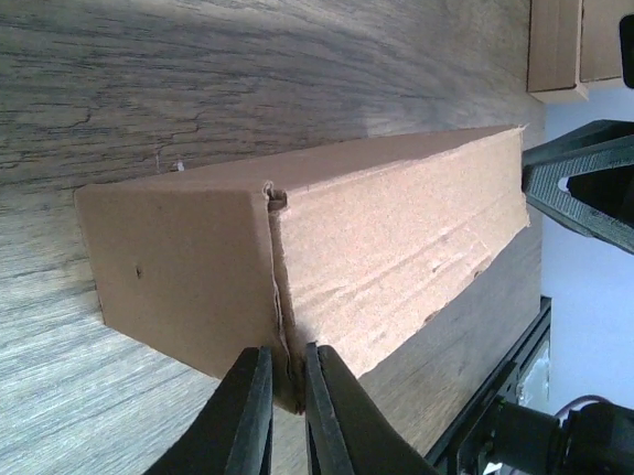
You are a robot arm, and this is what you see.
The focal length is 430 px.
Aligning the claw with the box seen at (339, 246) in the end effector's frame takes 12 mm to the right and 23 mm up.
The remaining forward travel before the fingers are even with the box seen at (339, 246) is 15 mm.
